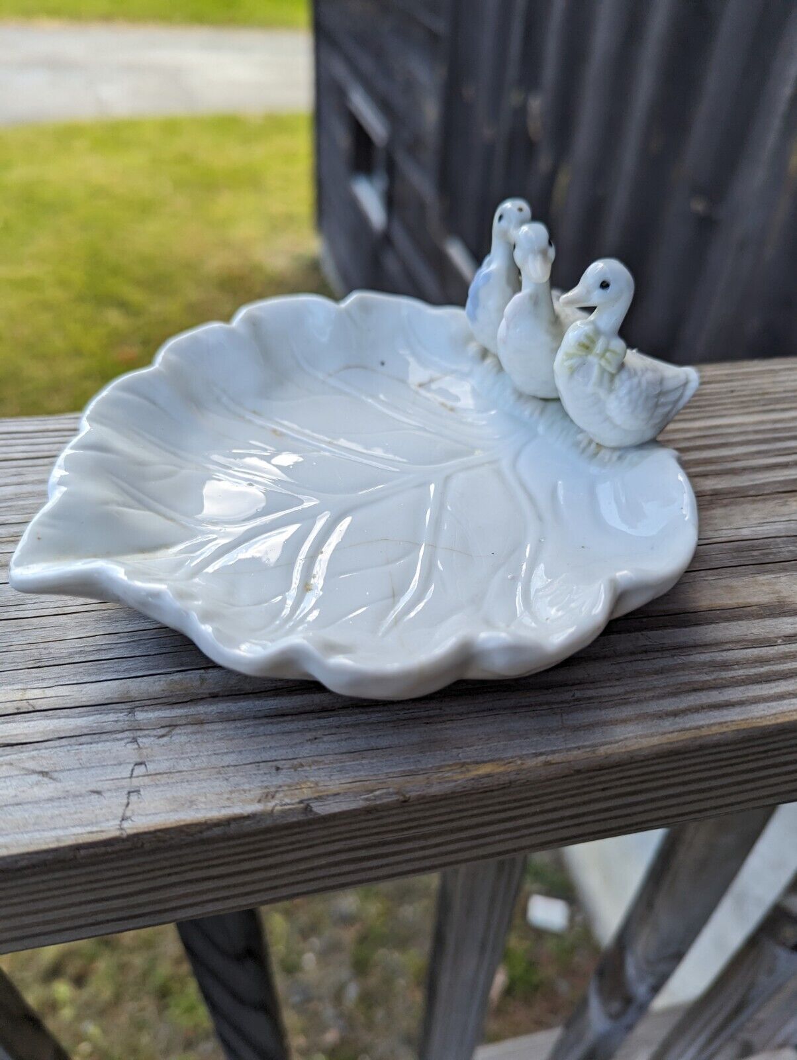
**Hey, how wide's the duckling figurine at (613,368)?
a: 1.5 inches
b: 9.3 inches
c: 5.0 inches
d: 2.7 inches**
a: 1.5 inches

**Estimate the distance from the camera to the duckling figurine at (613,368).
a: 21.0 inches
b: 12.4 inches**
b: 12.4 inches

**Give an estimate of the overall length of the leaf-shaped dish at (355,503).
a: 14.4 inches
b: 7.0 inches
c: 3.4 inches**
b: 7.0 inches

